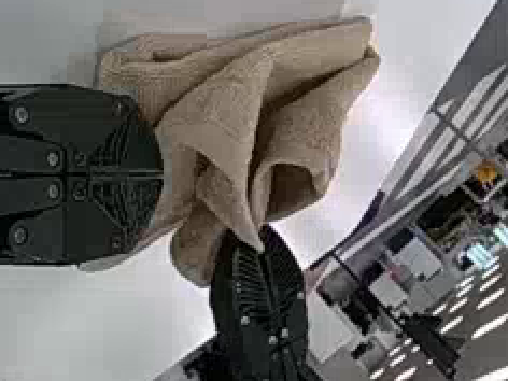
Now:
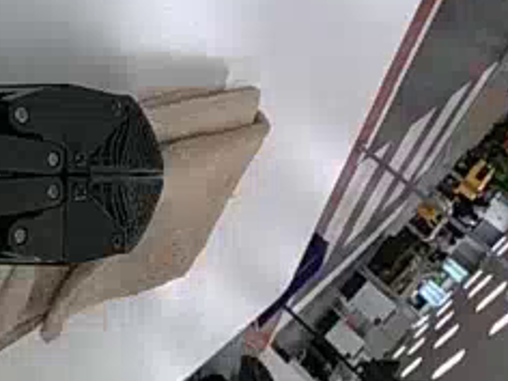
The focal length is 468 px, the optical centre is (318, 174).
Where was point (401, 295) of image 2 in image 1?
[447, 255]
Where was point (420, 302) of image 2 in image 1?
[466, 263]
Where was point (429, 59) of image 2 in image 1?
[507, 10]
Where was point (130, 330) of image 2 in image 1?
hidden
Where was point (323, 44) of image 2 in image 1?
out of view
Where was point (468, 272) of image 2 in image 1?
out of view
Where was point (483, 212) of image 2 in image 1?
out of view
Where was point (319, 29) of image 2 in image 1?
out of view
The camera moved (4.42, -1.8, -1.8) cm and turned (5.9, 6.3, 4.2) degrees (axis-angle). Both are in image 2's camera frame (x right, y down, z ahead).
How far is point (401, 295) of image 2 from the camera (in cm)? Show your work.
In image 1: (447, 255)
Lens distortion: small
Corrected for the turn = (447, 255) rotated by (-5.9, -6.3, -4.2) degrees = (403, 295)
Disparity in x = 403 - 401 = 2 px, too small to triangulate
Depth by eye: about 917.8 cm
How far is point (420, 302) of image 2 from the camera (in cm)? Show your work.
In image 1: (466, 263)
Lens distortion: small
Corrected for the turn = (466, 263) rotated by (-5.9, -6.3, -4.2) degrees = (422, 301)
Disparity in x = 422 - 420 = 2 px, too small to triangulate
Depth by eye: about 950.2 cm
